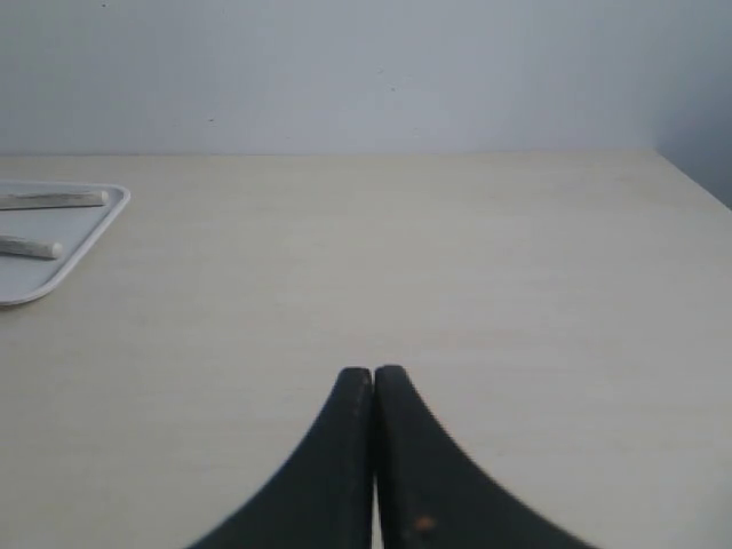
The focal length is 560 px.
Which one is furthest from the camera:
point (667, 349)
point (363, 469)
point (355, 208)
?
point (355, 208)

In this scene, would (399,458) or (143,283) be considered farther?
(143,283)

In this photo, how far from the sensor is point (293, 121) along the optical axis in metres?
0.658

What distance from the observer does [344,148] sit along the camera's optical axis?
0.680 meters

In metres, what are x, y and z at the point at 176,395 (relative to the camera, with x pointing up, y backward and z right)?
(-0.089, -0.355, -0.118)

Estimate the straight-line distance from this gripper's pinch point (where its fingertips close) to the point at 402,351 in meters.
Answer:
0.278

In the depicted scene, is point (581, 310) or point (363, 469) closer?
point (363, 469)

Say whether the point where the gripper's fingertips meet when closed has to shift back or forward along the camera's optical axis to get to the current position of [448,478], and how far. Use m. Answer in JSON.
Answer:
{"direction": "back", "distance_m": 0.044}

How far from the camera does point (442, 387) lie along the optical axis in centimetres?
36.8

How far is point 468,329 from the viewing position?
0.416 metres

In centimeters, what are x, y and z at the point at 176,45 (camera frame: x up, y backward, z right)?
(22.0, -60.4, -20.0)

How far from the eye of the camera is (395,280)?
0.466 meters

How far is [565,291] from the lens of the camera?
46.1 cm

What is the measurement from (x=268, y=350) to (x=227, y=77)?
362mm

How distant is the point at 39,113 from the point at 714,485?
70.1 centimetres

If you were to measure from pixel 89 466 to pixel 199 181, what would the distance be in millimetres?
355

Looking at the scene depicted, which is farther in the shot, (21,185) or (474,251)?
(21,185)

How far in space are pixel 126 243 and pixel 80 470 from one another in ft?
0.774

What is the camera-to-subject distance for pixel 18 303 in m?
0.423

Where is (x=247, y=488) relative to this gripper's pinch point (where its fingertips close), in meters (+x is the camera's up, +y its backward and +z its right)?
(-0.092, -0.182, -0.064)

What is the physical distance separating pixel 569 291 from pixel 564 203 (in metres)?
0.159

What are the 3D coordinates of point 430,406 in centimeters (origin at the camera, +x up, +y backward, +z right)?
(-9.6, -35.3, 4.1)

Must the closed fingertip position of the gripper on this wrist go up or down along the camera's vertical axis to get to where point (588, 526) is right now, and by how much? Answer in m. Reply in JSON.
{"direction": "down", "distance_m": 0.106}

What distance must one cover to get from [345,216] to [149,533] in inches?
13.16

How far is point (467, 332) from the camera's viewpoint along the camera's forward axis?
16.30 inches

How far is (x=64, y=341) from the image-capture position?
392 millimetres

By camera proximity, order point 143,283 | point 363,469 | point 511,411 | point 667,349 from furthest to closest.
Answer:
point 143,283
point 667,349
point 511,411
point 363,469
